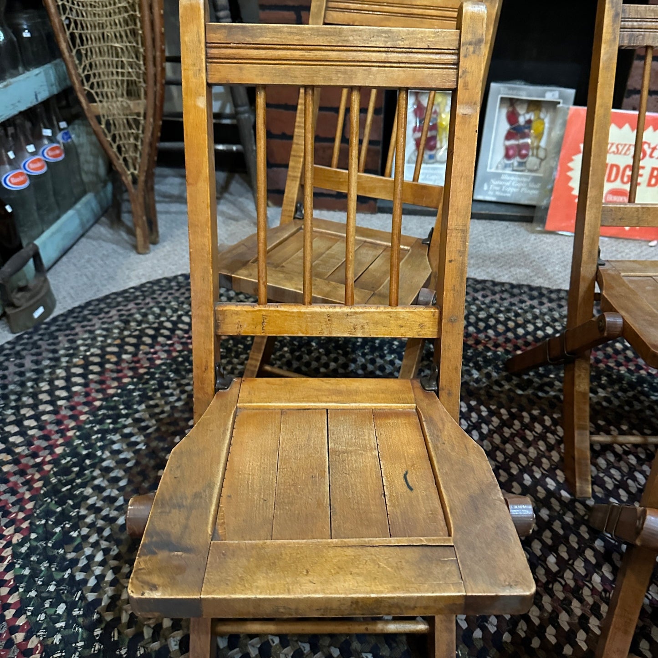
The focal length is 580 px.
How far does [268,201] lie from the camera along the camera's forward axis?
8.04 ft

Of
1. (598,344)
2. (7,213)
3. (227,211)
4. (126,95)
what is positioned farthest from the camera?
(227,211)

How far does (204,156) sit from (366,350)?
2.92 ft

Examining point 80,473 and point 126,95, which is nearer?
point 80,473

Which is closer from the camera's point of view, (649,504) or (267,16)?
(649,504)

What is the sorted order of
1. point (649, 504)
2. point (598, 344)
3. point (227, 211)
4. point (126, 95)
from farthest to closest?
point (227, 211), point (126, 95), point (598, 344), point (649, 504)

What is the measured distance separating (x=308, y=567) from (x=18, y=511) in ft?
2.56

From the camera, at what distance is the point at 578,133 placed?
6.81 feet

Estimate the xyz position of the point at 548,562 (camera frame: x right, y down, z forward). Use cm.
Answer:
(38, 41, 101)

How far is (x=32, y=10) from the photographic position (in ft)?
5.85

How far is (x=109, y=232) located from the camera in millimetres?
2180

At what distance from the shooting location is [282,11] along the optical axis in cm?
204

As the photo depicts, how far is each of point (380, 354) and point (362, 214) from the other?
0.94 m

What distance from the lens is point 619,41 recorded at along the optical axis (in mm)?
1021

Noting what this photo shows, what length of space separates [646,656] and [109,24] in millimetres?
1990

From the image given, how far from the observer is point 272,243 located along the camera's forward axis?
48.0 inches

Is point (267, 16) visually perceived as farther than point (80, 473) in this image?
Yes

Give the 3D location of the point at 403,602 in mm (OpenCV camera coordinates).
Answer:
(67, 249, 529)

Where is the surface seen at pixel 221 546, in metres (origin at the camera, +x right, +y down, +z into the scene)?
(-0.10, 0.21, 0.57)

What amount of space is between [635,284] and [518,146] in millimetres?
1397

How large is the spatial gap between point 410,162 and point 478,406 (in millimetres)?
1286

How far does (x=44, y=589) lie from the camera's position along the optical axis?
3.11ft

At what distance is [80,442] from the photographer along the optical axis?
1231mm
